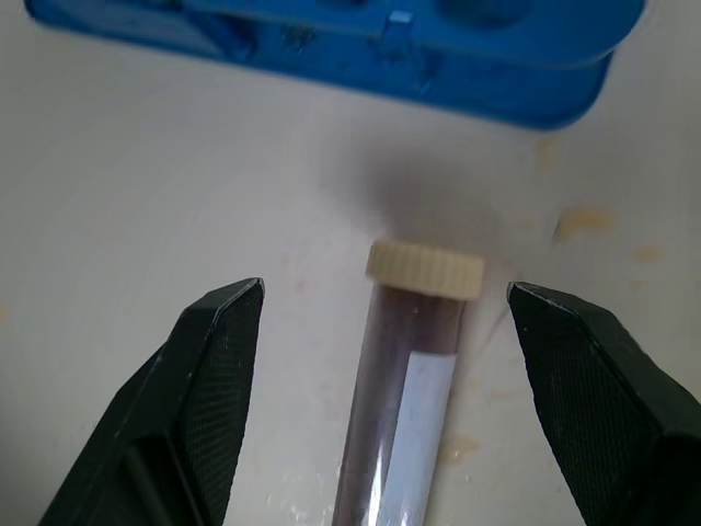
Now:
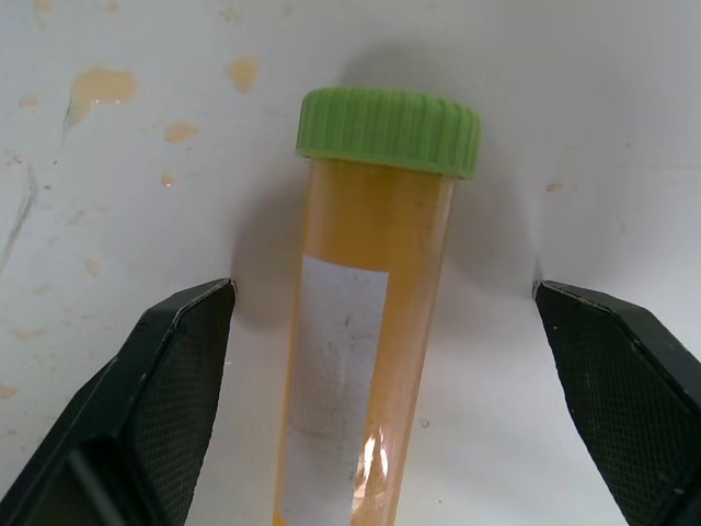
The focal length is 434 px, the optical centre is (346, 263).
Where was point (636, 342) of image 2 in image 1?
on the gripper
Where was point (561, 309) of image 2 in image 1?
on the gripper
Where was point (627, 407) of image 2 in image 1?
on the gripper
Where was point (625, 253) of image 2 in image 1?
out of view
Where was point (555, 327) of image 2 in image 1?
on the gripper
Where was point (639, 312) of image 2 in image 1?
on the gripper
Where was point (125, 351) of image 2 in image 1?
on the gripper
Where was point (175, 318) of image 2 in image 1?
on the gripper
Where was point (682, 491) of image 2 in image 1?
on the gripper
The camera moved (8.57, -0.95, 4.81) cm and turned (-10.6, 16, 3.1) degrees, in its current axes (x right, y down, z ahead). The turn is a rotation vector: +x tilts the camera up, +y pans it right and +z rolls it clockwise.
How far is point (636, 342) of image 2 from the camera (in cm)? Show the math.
Same point in image 1: it moves with the camera, so can't triangulate
Depth by eye ~ 6.7 cm
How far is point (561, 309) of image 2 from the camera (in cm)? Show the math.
Same point in image 1: it moves with the camera, so can't triangulate
Depth by eye ~ 8.8 cm
